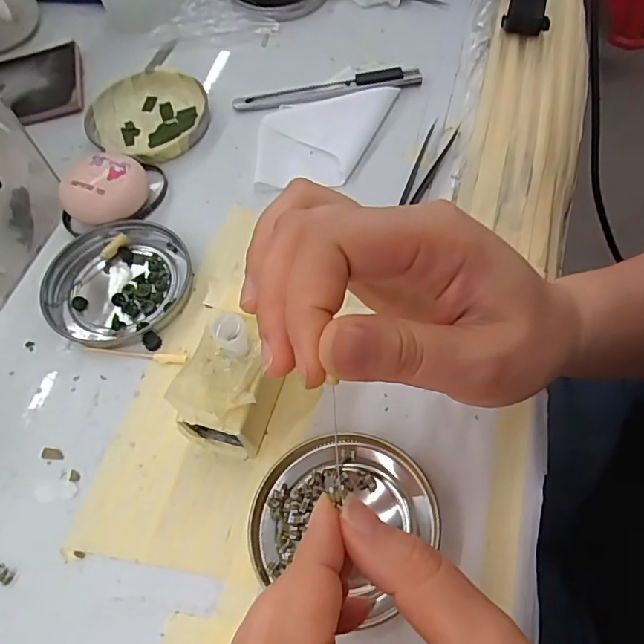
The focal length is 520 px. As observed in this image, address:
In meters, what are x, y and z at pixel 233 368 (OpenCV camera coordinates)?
(-0.038, 0.021, 0.229)

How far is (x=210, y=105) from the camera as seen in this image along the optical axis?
373 millimetres

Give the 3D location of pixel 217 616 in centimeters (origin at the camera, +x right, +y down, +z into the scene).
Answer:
(-4.3, 12.3, 21.0)

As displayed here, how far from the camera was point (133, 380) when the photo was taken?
0.271 meters

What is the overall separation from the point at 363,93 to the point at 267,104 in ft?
0.213

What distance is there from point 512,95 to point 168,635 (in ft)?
1.170

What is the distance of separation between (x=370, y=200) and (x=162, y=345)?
0.482 ft

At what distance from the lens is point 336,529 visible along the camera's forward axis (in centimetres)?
14.3

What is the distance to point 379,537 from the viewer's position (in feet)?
0.472

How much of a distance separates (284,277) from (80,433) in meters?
0.163

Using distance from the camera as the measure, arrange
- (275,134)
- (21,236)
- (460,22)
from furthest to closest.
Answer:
(460,22) → (275,134) → (21,236)

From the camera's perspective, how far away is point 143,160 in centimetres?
33.9

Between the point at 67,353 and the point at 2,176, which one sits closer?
the point at 67,353

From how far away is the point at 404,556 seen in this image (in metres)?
0.140

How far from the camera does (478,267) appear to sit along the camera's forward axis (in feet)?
0.521

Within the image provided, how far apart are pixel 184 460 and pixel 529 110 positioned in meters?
0.293

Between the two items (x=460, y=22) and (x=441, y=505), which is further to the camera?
(x=460, y=22)

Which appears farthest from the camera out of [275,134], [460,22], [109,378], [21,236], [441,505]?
[460,22]

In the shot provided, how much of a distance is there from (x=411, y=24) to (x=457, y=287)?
12.25 inches

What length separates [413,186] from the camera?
31.6 cm

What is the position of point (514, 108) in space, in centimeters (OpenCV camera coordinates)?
(12.4, -13.6, 33.1)

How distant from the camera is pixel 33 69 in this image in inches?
15.88

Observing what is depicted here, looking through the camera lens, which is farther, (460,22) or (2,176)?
(460,22)
